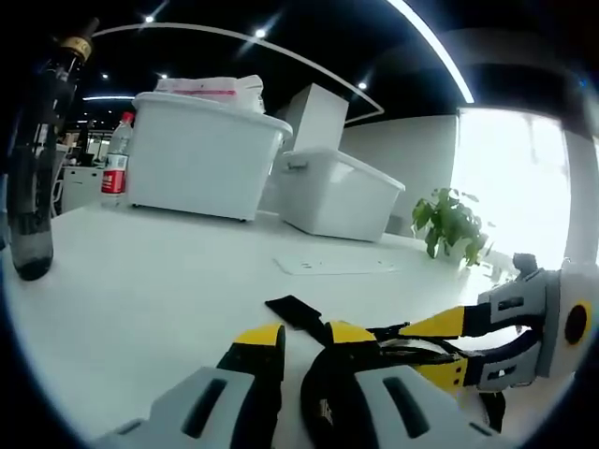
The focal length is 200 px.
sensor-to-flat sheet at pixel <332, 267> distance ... 328 mm
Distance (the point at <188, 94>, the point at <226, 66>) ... 3506 mm
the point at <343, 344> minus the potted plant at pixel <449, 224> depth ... -565 mm
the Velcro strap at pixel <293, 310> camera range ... 173 mm
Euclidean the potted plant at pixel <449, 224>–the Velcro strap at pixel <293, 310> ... 757 mm
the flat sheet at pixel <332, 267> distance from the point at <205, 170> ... 353 mm
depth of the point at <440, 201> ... 720 mm
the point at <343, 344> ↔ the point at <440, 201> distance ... 881 mm
